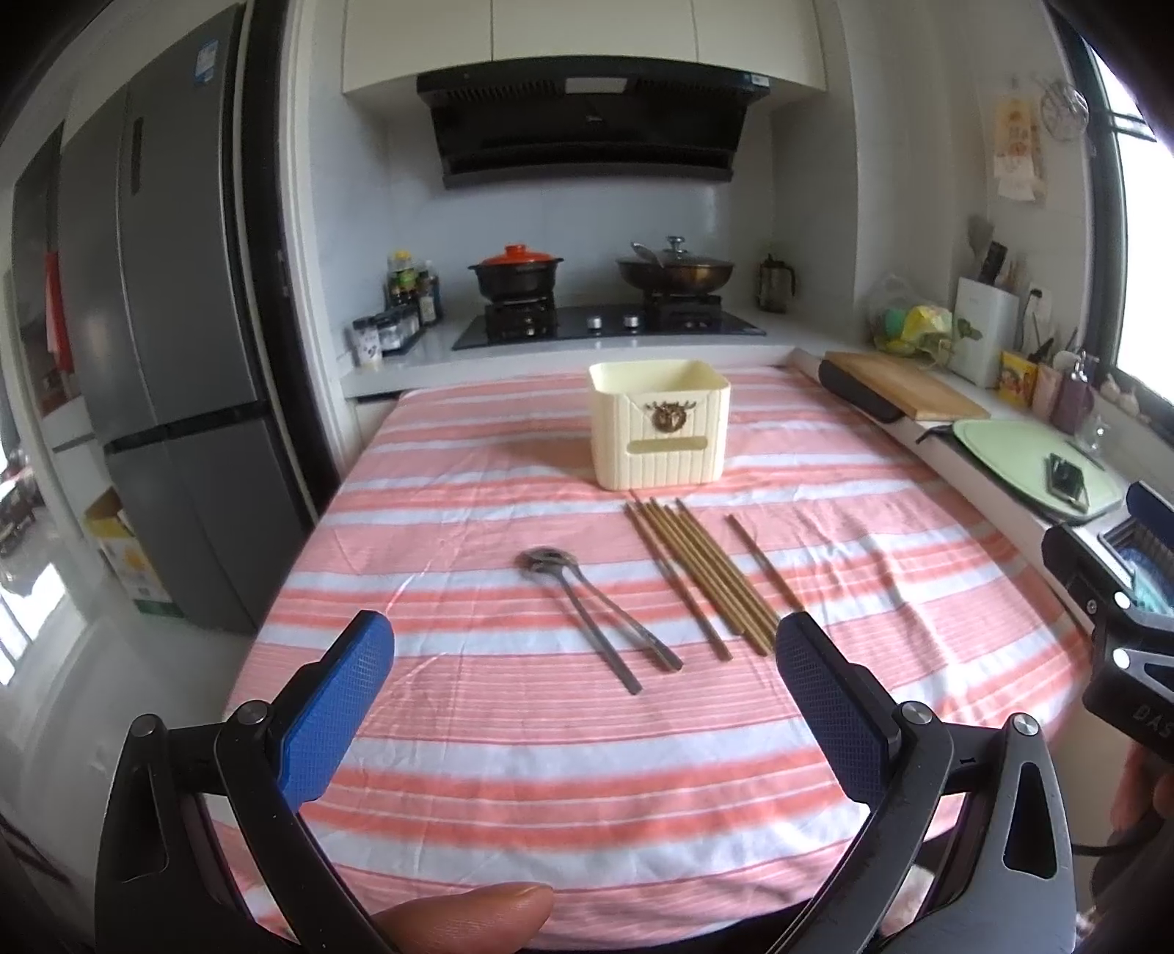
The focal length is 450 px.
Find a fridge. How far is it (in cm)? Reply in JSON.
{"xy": [221, 478], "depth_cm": 89.8}
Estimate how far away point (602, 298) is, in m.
1.385
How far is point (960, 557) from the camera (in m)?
0.386
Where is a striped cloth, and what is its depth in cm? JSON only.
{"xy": [682, 809], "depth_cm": 22.5}
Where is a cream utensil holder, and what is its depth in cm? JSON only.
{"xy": [658, 415], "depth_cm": 49.7}
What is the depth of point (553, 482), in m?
0.567
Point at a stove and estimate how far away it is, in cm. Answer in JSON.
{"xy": [515, 323], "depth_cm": 108.8}
